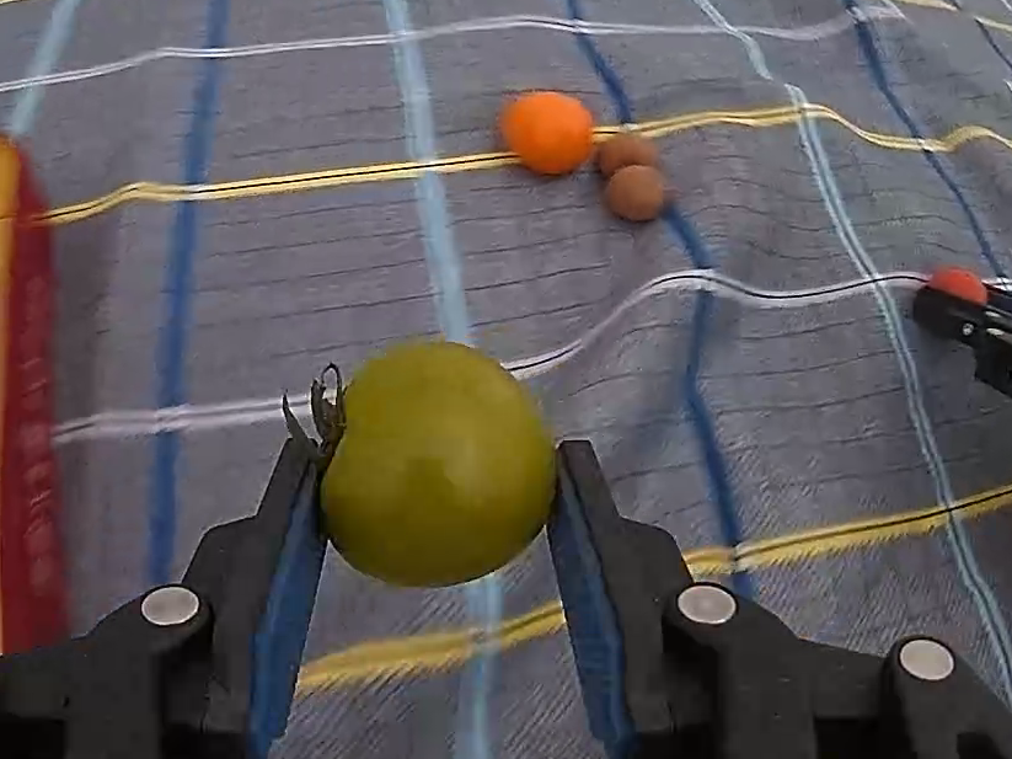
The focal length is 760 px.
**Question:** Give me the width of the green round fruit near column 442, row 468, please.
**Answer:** 31mm

